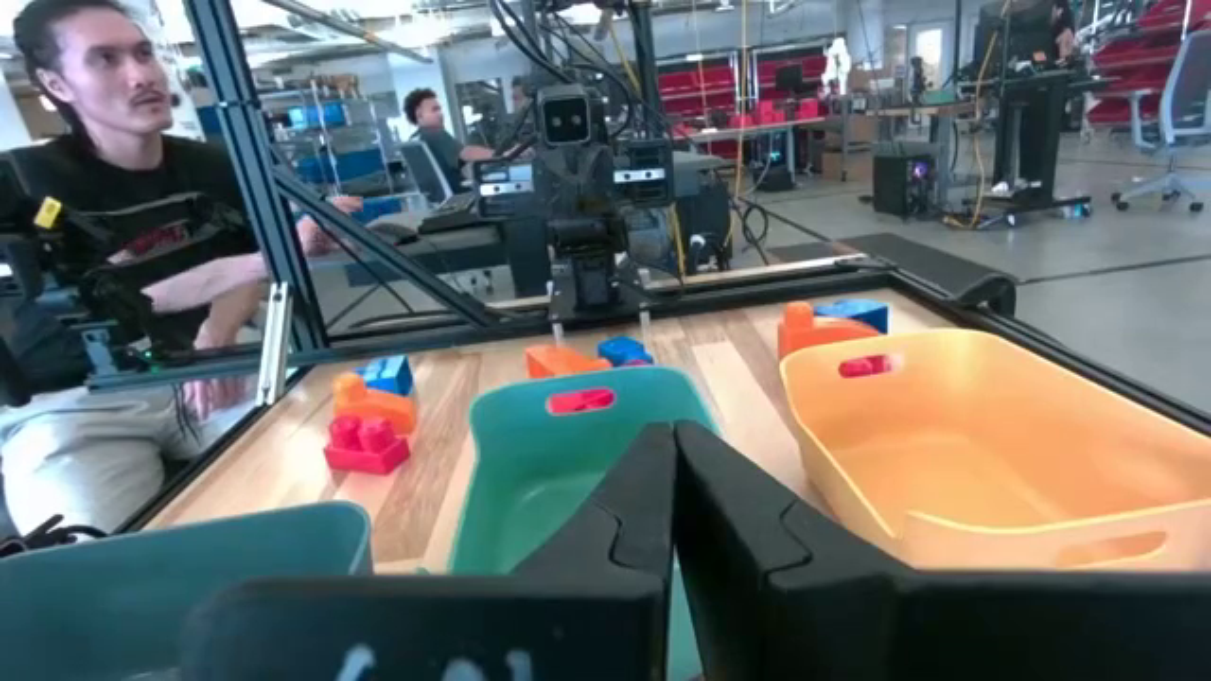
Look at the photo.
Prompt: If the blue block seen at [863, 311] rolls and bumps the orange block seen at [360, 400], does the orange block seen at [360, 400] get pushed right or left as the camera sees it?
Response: left

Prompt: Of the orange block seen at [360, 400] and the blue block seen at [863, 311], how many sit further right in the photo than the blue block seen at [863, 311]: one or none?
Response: none

